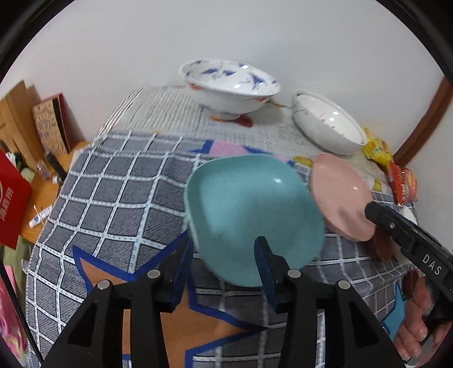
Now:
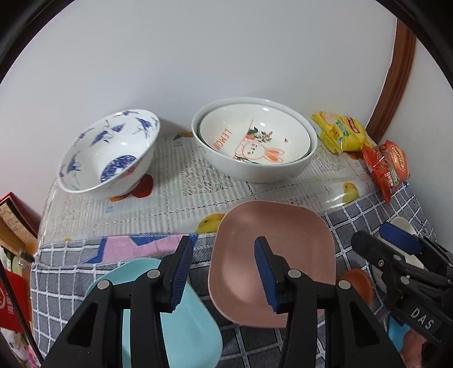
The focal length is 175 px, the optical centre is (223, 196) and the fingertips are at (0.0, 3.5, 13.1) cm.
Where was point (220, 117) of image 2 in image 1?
[306, 101]
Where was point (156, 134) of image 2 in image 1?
[273, 89]
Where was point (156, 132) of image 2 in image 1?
[273, 88]
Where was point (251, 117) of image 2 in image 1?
[322, 111]
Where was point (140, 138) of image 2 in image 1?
[247, 87]
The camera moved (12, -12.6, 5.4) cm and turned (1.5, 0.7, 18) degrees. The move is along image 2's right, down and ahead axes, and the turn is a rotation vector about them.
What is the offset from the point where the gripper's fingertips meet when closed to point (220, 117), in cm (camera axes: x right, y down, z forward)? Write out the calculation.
Match in image 1: (306, 101)
Lens distortion: too large to triangulate
Depth: about 29.5 cm
Right of the camera: about -0.6 cm
Down from the camera: about -14.5 cm
Offset = (right, down, depth) - fingertips = (-0.6, -14.5, 29.5) - (0.0, 3.5, 13.1) = (-0.6, -18.0, 16.4) cm
Is that point where the fingertips would close? no
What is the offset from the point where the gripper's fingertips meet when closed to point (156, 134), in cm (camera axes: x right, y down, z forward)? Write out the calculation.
Match in image 1: (273, 89)
Lens distortion: too large to triangulate
Depth: about 20.3 cm
Right of the camera: about -8.7 cm
Down from the camera: about -8.1 cm
Offset = (right, down, depth) - fingertips = (-8.7, -8.1, 20.3) - (0.0, 3.5, 13.1) = (-8.7, -11.6, 7.2) cm
Is that point where the fingertips would close? no
